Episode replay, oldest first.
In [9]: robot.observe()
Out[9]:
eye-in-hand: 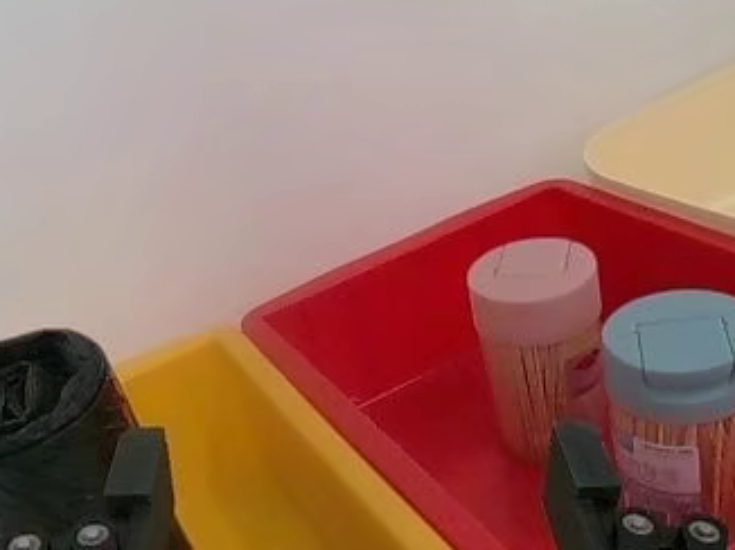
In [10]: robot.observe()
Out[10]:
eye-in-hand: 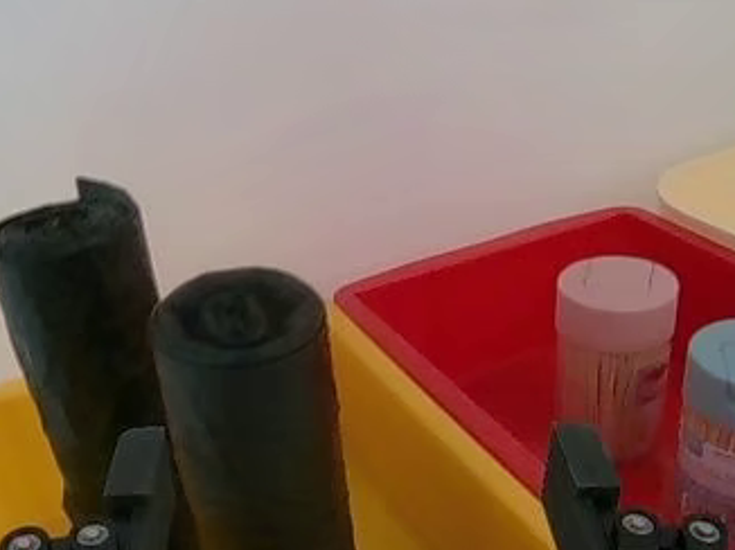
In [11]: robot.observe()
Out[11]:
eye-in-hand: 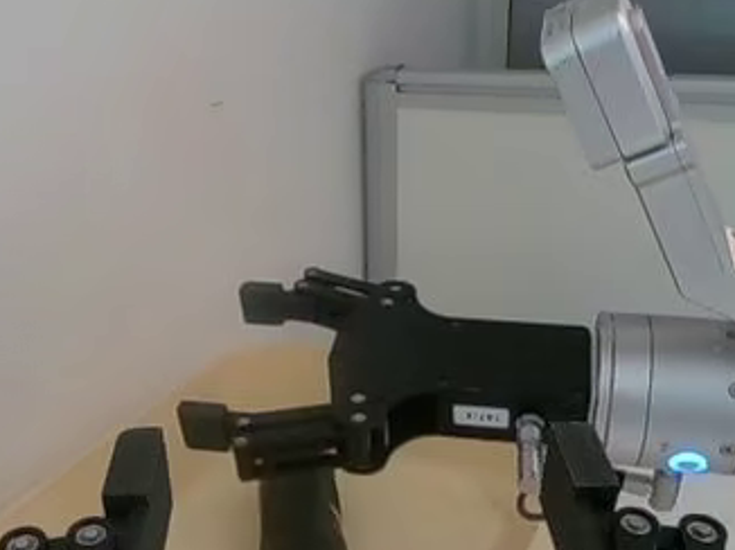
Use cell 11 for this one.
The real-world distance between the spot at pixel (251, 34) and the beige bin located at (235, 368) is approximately 8.6 in.
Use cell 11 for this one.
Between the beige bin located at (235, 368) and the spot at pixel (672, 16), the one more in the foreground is the beige bin located at (235, 368).
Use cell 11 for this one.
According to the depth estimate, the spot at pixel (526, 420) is 12.6 in from the camera.
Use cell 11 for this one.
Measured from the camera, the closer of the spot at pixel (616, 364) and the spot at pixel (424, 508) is the spot at pixel (616, 364).
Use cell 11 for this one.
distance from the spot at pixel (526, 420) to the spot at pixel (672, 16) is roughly 35.8 in
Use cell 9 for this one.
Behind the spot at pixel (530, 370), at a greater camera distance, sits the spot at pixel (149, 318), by 3.0 in.
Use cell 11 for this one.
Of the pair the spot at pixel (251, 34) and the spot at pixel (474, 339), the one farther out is the spot at pixel (251, 34).
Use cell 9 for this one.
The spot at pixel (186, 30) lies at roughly 15.9 in from the camera.
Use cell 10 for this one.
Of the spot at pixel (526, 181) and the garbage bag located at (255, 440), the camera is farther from the spot at pixel (526, 181).
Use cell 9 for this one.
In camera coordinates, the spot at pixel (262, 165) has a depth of 17.4 in.
